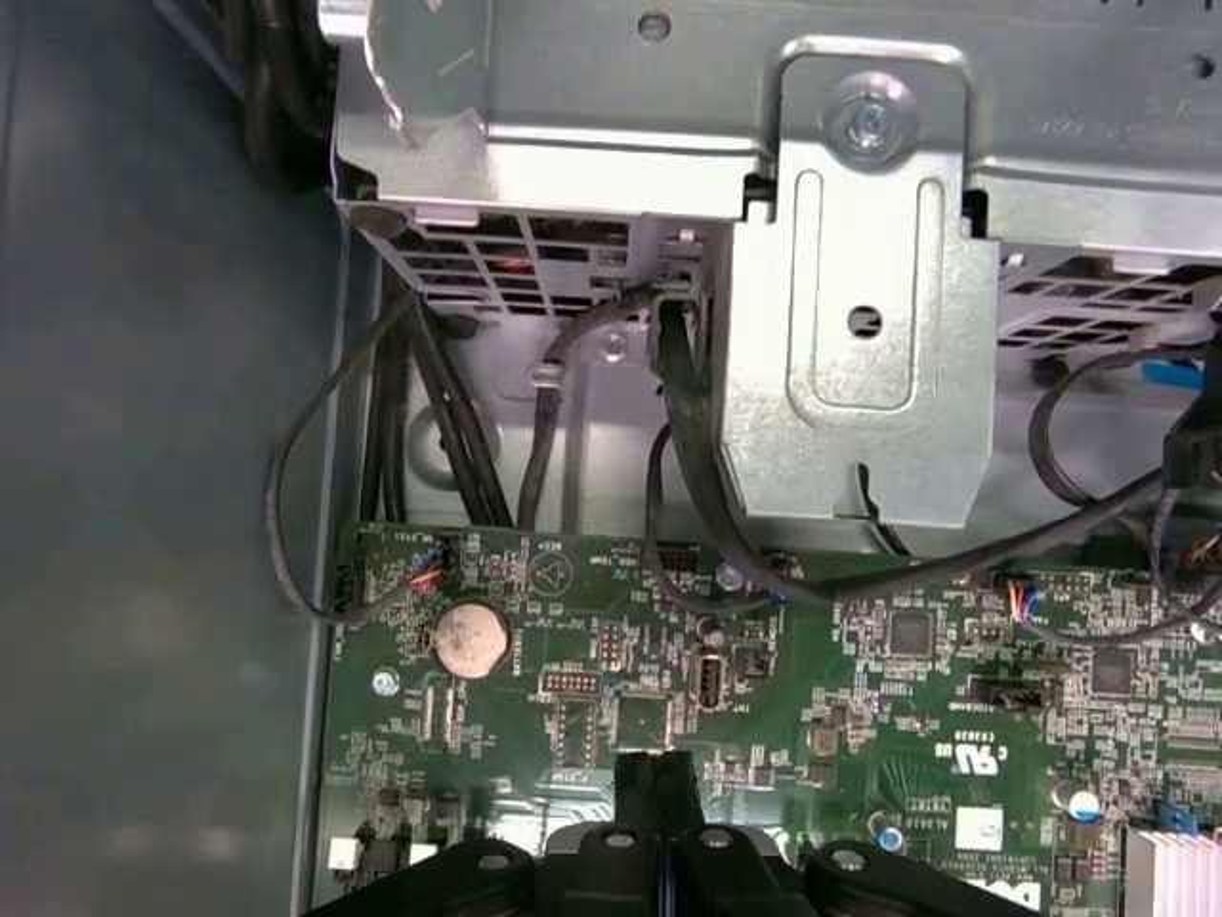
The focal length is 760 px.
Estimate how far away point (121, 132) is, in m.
0.115
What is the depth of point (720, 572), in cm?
21.3
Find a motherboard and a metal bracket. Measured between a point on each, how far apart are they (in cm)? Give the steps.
Motherboard: at (909, 725), depth ≈ 21.2 cm
Metal bracket: at (863, 281), depth ≈ 13.4 cm
Gap across the image ≈ 11.3 cm
Depth gap = 21.2 − 13.4 = 7.8 cm
Distance = √(gap across the image² + depth gap²) = √(11.3² + 7.8²) = 13.7 cm
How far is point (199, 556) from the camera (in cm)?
14.7
